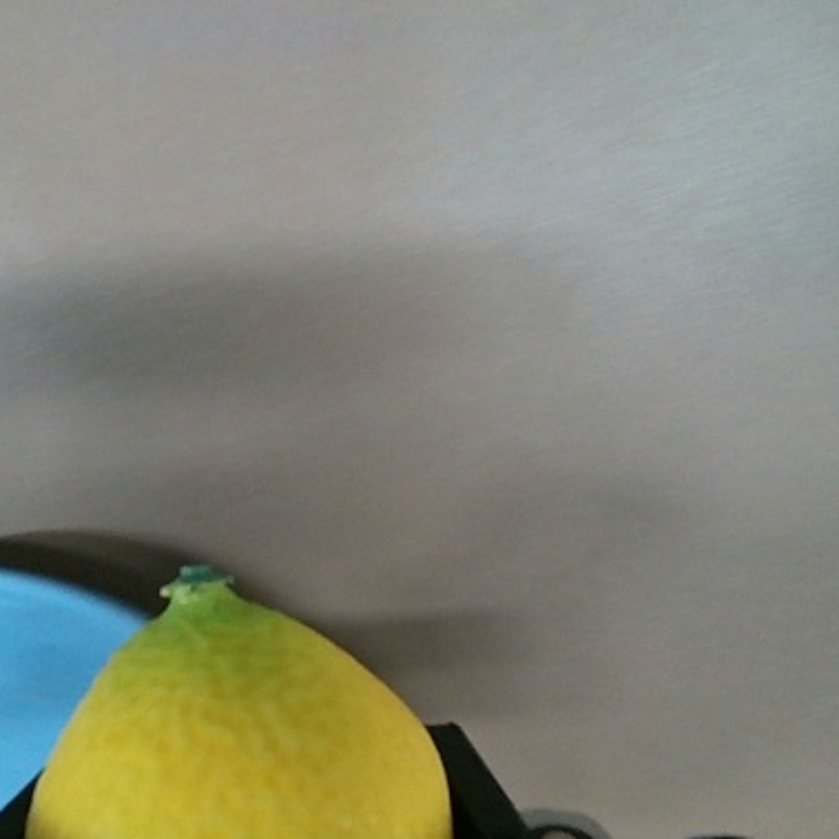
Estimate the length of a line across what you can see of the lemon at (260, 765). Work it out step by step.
Actual span ≈ 5.4 cm
Endpoints: (47, 765), (441, 765)
Span in pixels = 441 - 47 = 394 px
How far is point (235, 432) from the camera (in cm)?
21.0
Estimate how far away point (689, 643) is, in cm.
20.6
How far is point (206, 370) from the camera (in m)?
0.21
